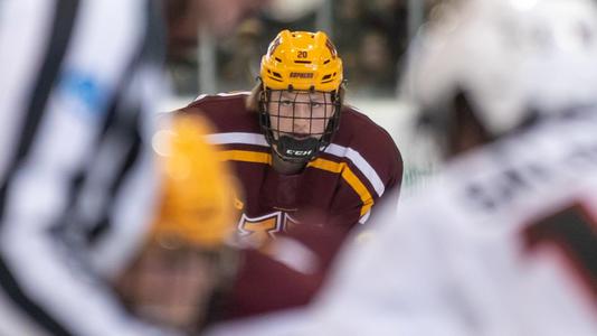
Prompt: Need depth of the yellow hockey helmet at [193, 187] from the camera.
A: 1.7 m
B: 3.3 m
Response: B

Prompt: Let me know whether the spot at pixel [585, 81] is farther from the camera than 2 m.
A: Yes
B: No
Response: A

Prompt: What's the length of the vector from the yellow hockey helmet at [193, 187] to the spot at pixel [436, 203]?
A: 0.7 m
B: 0.4 m
C: 0.1 m
D: 0.2 m
Response: B

